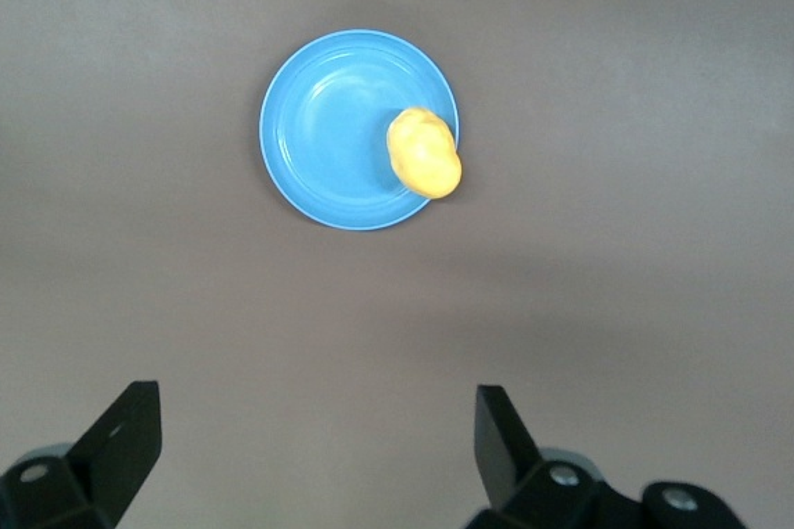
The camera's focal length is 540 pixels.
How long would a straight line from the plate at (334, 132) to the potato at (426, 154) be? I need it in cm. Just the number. 10.5
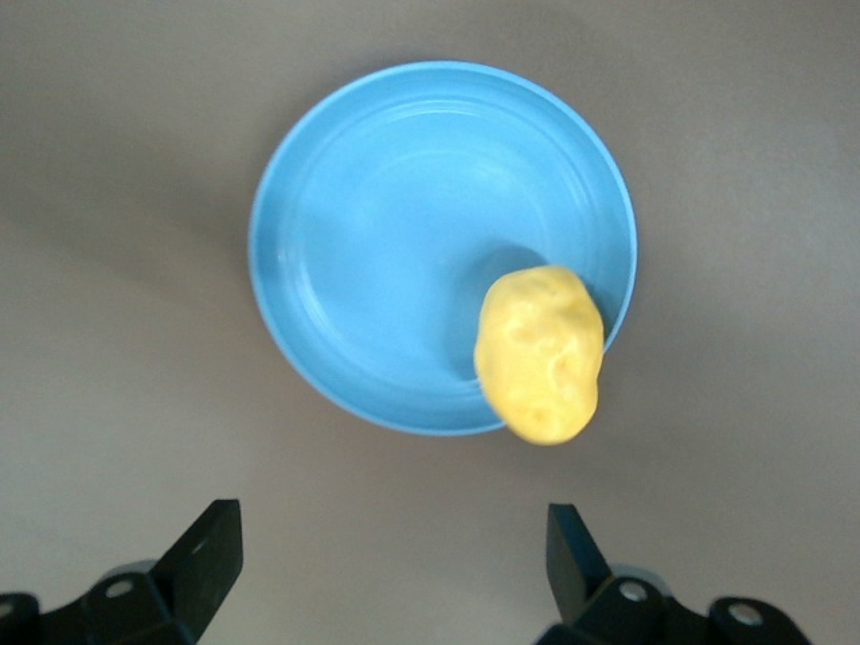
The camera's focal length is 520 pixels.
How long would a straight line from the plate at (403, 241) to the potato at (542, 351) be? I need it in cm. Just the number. 9.7
